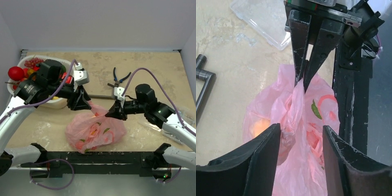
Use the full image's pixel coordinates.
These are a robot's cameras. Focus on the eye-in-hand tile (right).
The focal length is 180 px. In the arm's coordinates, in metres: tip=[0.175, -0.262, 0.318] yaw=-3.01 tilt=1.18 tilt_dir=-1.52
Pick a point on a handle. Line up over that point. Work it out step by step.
Handle: at (198, 103)
Going straight down, the gripper lands at: (281, 148)
Offset right in the image ≈ -0.195 m
Offset up in the image ≈ 0.091 m
Image right, in the arm's axes = (cos(yaw), sin(yaw)) = (cos(-3.01), sin(-3.01)) = (-0.991, -0.131)
Image up, in the arm's axes = (-sin(yaw), cos(yaw)) = (0.131, -0.991)
Move = offset right × image right + offset up × image up = -0.195 × (-0.991, -0.131) + 0.091 × (0.131, -0.991) = (0.205, -0.065) m
Target = tip + move = (0.175, -0.262) + (0.205, -0.065) = (0.380, -0.327) m
Distance to move = √(0.205² + (-0.065)²) = 0.215 m
Lined up to begin with (within 0.02 m)? 0.215 ≥ 0.02, so no
